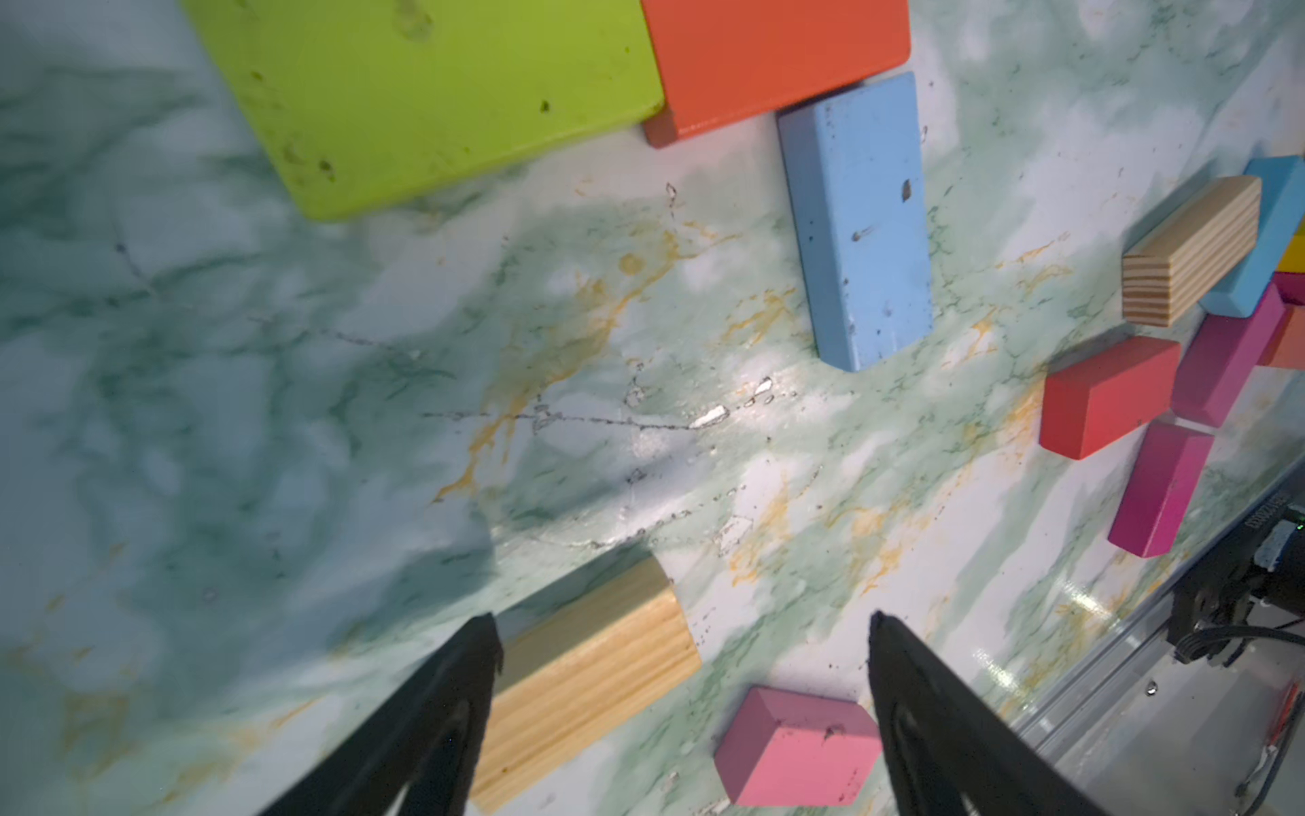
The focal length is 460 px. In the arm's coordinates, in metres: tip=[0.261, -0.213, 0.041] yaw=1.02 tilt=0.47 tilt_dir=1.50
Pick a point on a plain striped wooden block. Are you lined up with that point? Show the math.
Plain striped wooden block: at (586, 678)
Going straight down, the gripper lands at: (638, 578)
Offset right in the image ≈ -0.015 m
Offset up in the image ≈ -0.020 m
Image right, in the arm's axes = (cos(yaw), sin(yaw)) = (cos(1.02), sin(1.02)) = (0.523, 0.852)
Image up, in the arm's axes = (-sin(yaw), cos(yaw)) = (-0.852, 0.523)
Move = offset right × image right + offset up × image up = -0.015 × (0.523, 0.852) + (-0.020) × (-0.852, 0.523) = (0.009, -0.023) m
New position = tip + move = (0.261, -0.213) + (0.009, -0.023) = (0.270, -0.236) m
Length of the move = √(0.009² + (-0.023)²) = 0.025 m
Lined up (within 0.02 m)? 0.025 ≥ 0.02, so no
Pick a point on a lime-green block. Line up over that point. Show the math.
Lime-green block: at (423, 92)
Going straight down, the gripper lands at: (638, 578)
Offset right in the image ≈ -0.035 m
Offset up in the image ≈ 0.095 m
Image right, in the arm's axes = (cos(yaw), sin(yaw)) = (cos(1.02), sin(1.02)) = (0.523, 0.852)
Image up, in the arm's axes = (-sin(yaw), cos(yaw)) = (-0.852, 0.523)
Move = offset right × image right + offset up × image up = -0.035 × (0.523, 0.852) + 0.095 × (-0.852, 0.523) = (-0.099, 0.020) m
New position = tip + move = (0.261, -0.213) + (-0.099, 0.020) = (0.162, -0.193) m
Length of the move = √((-0.099)² + 0.020²) = 0.101 m
Lined up already (within 0.02 m)? 0.101 ≥ 0.02, so no
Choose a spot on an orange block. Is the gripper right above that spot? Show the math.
Orange block: at (770, 56)
Going straight down, the gripper lands at: (638, 578)
Offset right in the image ≈ 0.026 m
Offset up in the image ≈ 0.107 m
Image right, in the arm's axes = (cos(yaw), sin(yaw)) = (cos(1.02), sin(1.02)) = (0.523, 0.852)
Image up, in the arm's axes = (-sin(yaw), cos(yaw)) = (-0.852, 0.523)
Move = offset right × image right + offset up × image up = 0.026 × (0.523, 0.852) + 0.107 × (-0.852, 0.523) = (-0.078, 0.078) m
New position = tip + move = (0.261, -0.213) + (-0.078, 0.078) = (0.183, -0.135) m
Length of the move = √((-0.078)² + 0.078²) = 0.110 m
Lined up (within 0.02 m)? 0.110 ≥ 0.02, so no
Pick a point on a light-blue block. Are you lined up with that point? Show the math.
Light-blue block: at (862, 226)
Going straight down, the gripper lands at: (638, 578)
Offset right in the image ≈ 0.054 m
Offset up in the image ≈ 0.079 m
Image right, in the arm's axes = (cos(yaw), sin(yaw)) = (cos(1.02), sin(1.02)) = (0.523, 0.852)
Image up, in the arm's axes = (-sin(yaw), cos(yaw)) = (-0.852, 0.523)
Move = offset right × image right + offset up × image up = 0.054 × (0.523, 0.852) + 0.079 × (-0.852, 0.523) = (-0.039, 0.087) m
New position = tip + move = (0.261, -0.213) + (-0.039, 0.087) = (0.222, -0.126) m
Length of the move = √((-0.039)² + 0.087²) = 0.095 m
Lined up (within 0.02 m)? 0.095 ≥ 0.02, so no
